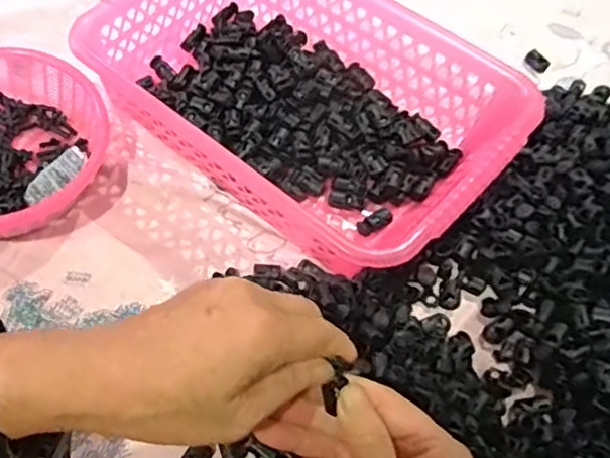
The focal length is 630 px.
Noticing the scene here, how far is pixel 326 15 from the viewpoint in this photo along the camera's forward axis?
0.569 m

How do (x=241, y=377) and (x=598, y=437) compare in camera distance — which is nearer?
(x=241, y=377)

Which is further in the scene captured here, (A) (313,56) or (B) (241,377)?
(A) (313,56)

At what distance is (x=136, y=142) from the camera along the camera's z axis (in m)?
0.508

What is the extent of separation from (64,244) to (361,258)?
21.4cm

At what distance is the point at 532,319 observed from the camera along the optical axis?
48.2cm

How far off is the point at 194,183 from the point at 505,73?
0.239 meters

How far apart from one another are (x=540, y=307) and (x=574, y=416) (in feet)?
0.251

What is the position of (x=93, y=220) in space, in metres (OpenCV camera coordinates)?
(-0.163, -0.007, 0.465)

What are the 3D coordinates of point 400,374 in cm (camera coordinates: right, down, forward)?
(5.5, 9.0, 41.1)

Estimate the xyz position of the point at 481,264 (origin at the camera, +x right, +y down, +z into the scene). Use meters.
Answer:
(0.120, 0.027, 0.498)

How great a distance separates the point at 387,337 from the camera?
1.385 feet

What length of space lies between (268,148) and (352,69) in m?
0.113

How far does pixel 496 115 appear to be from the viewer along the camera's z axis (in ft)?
1.744

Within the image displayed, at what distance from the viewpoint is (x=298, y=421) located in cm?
34.8

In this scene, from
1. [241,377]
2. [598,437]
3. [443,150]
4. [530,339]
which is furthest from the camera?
[443,150]

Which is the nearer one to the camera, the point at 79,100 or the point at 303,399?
the point at 303,399

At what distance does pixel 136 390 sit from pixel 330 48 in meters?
0.398

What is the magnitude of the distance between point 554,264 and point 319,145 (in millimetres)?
186

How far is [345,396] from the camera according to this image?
0.332 m

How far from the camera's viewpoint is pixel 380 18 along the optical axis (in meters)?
0.544

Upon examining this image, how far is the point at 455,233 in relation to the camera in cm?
50.7

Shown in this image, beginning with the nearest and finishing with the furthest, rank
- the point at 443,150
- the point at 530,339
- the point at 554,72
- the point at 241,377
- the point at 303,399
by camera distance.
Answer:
the point at 241,377, the point at 303,399, the point at 530,339, the point at 443,150, the point at 554,72
